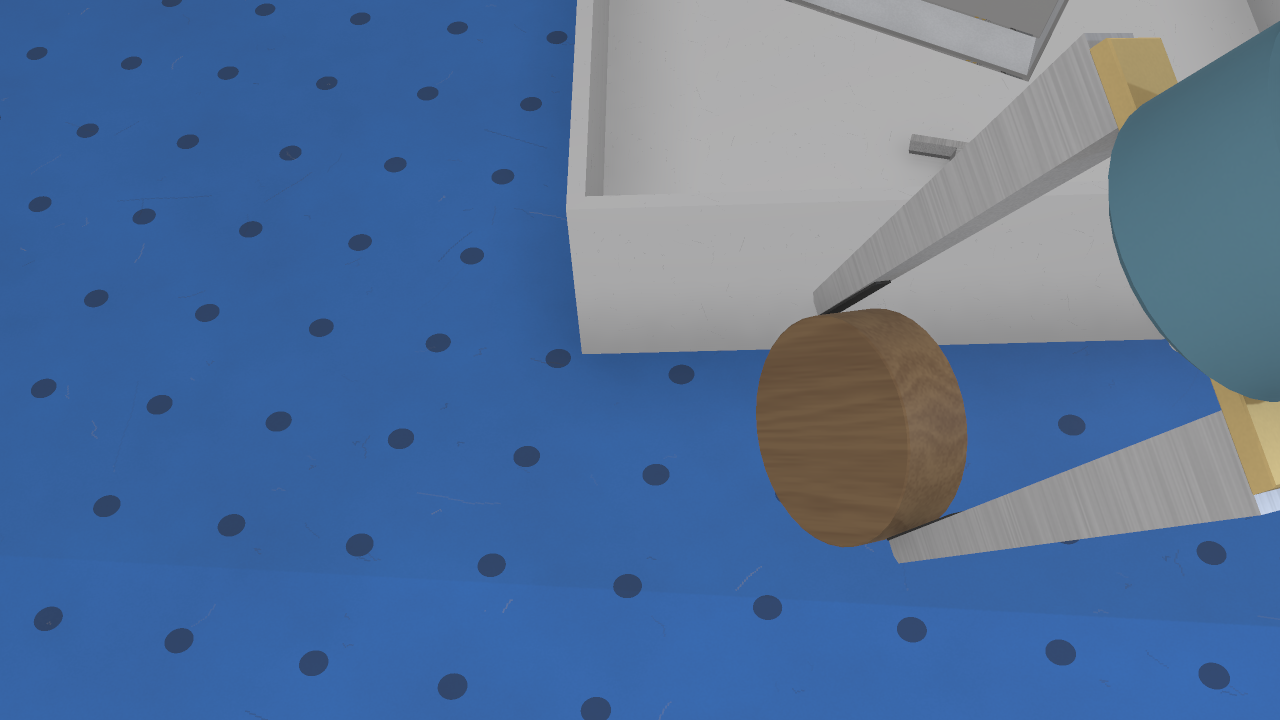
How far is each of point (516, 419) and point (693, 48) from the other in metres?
0.220

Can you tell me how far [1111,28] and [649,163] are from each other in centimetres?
22.0

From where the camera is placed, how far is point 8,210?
680 mm

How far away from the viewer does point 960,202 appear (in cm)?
38.7

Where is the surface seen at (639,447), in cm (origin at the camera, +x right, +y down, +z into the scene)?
(0.0, 3.1, 58.1)

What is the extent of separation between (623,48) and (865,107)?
0.114 m

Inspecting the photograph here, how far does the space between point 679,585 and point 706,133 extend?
0.737 ft

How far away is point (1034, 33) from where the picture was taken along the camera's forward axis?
60.5 cm

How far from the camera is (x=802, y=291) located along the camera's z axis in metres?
0.585

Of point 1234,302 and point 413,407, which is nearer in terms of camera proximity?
point 1234,302

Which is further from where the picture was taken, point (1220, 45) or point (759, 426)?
point (1220, 45)

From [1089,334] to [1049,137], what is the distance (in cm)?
25.6

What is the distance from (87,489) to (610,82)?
0.926 ft

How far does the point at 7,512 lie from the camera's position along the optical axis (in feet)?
1.888

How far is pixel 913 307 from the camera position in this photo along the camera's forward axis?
0.591m

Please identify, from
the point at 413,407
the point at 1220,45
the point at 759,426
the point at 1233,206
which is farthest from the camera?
the point at 1220,45

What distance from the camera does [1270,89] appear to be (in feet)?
0.946

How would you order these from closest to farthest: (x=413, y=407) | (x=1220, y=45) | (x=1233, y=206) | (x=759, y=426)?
(x=1233, y=206) < (x=759, y=426) < (x=413, y=407) < (x=1220, y=45)

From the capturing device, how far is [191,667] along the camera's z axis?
0.530 m

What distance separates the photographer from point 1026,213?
1.823 ft

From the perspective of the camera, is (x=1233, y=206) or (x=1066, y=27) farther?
(x=1066, y=27)

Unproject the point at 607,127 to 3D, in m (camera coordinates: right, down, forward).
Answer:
(-0.014, -0.099, 0.692)

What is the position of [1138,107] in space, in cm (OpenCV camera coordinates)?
(10.4, -5.3, 33.9)
